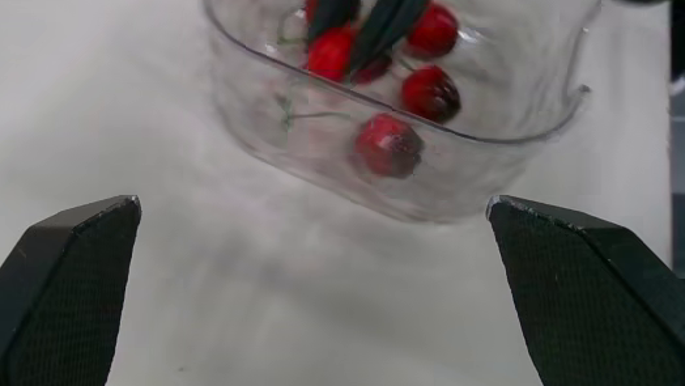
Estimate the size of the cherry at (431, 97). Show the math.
Actual span ≈ 2.8 cm
Edge pixels: (410, 76), (451, 116)
Apparent span = √((451 - 410)² + (116 - 76)²) = 57 px
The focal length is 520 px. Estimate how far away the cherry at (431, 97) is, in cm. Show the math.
Depth = focal length × actual span / apparent span = 520 × 2.8 / 57 = 25.5 cm
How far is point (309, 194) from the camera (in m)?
0.232
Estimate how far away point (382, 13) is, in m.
0.224
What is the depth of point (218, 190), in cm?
23.1
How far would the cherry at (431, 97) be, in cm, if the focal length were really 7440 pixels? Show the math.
Depth = focal length × actual span / apparent span = 7440 × 2.8 / 57 = 365.5 cm
